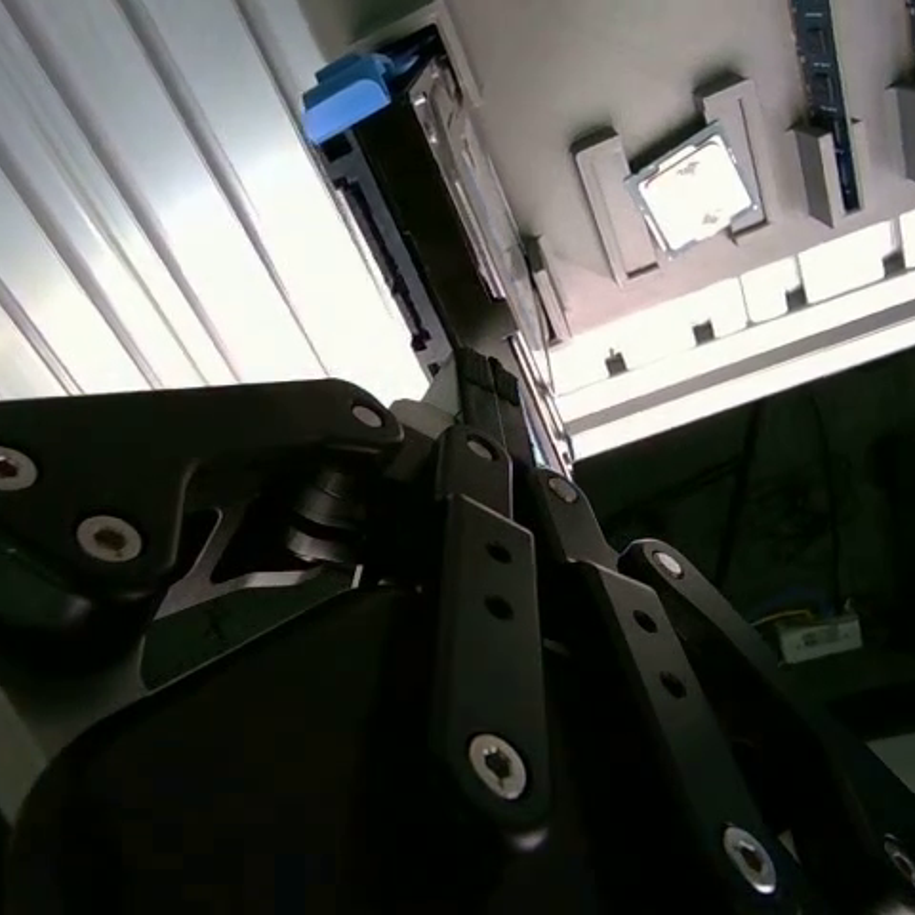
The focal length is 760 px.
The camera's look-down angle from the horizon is 59 degrees.
